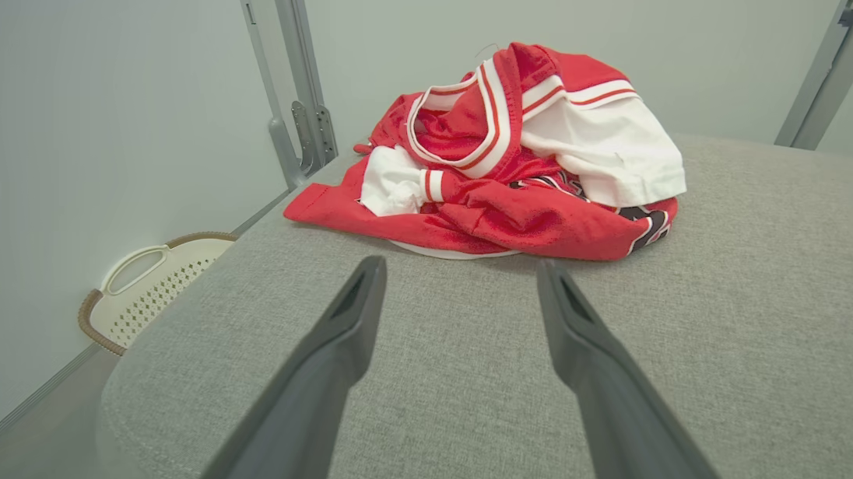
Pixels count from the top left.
Would you mind estimating how wide the garment near (520, 162) is? Round it. Don't use digits. -> Fourteen centimetres
how long the garment near (520, 162) is? Round it. Don't use digits. -> Thirty centimetres
I'd like the distance from the camera to the garment near (520, 162). Round it. Don't use digits. -> Twenty-six centimetres
What's the distance from my viewpoint to the basket near (150, 281)? Round it. Don't use digits. -> Fifty-eight centimetres
How far off is the garment near (520, 162) from the basket near (150, 281)? Round it. Don't use digits. -> Sixty-two centimetres
